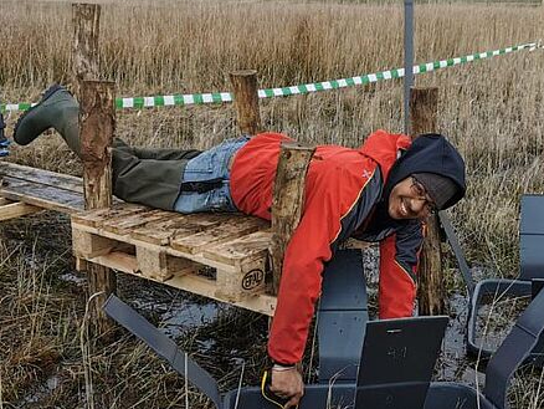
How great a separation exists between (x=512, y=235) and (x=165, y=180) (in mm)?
2416

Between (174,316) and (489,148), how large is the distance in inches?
144

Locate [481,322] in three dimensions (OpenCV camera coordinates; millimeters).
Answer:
(1120, 631, 3856)

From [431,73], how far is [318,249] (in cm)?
819

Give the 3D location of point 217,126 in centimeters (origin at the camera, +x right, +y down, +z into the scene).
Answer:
(-54, -80, 752)

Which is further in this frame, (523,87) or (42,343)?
(523,87)

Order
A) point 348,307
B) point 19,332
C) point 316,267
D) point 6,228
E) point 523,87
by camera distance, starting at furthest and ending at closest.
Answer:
1. point 523,87
2. point 6,228
3. point 19,332
4. point 348,307
5. point 316,267

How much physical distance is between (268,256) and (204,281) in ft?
1.24

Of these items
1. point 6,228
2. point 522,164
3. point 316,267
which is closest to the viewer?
point 316,267

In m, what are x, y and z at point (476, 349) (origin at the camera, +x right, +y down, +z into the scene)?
(0.97, 0.69, 3.41)

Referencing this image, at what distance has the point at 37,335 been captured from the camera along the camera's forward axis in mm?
3585

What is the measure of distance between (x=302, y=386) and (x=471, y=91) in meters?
7.10

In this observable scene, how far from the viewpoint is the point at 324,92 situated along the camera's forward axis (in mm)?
9278

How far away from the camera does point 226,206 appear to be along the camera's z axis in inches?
141

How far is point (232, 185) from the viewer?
3.48 metres

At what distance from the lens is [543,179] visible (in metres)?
5.77

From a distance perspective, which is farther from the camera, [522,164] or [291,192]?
[522,164]

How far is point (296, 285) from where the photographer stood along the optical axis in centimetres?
258

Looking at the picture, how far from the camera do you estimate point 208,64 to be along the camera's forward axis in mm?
9950

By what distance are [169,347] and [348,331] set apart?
2.51 ft

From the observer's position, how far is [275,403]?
2.70 meters

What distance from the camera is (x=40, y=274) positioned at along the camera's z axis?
4.34 m

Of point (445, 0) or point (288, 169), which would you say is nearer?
point (288, 169)
